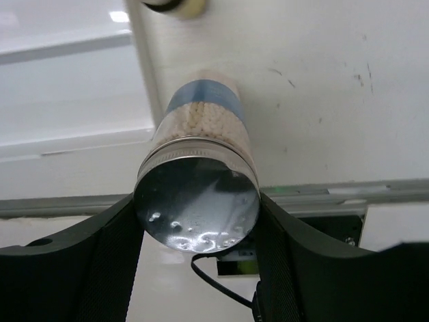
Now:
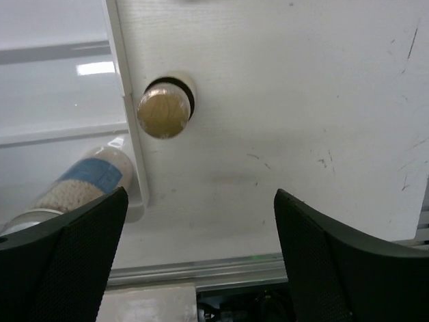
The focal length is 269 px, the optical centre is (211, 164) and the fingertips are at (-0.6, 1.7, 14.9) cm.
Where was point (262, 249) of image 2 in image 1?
[283, 181]
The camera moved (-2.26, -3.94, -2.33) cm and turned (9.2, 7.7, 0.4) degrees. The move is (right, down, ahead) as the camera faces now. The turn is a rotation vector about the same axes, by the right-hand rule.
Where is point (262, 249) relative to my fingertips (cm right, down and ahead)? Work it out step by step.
Same point in image 1: (283, 181)
Lens distortion: small
Without the rotation = (283, 181) rotated by (-9.2, -7.7, -0.4) degrees = (247, 224)
Shift in y = 224 − 249 = -25 px
Pixels from centre = 224 − 164 = 60 px
Depth = (focal length × move down − pixels from centre × move ahead) ÷ shift = (269 × (-3.94) − 60 × (-2.33)) ÷ (-25) = (-1059.86 − (-139.8)) ÷ (-25) = -920.06 ÷ (-25) = 36.8 cm
Right of the camera = (x − centre x) × depth ÷ focal length = (262 − 211) × 36.8 ÷ 269 = 7.0 cm
Down from the camera = (y − centre y) × depth ÷ focal length = (249 − 164) × 36.8 ÷ 269 = 11.6 cm
Offset = (right, down, depth) − fingertips = (7.0, 11.6, 36.8) − (-0.6, 1.7, 14.9) = (7.6, 9.9, 21.9) cm
Between the fingers? no
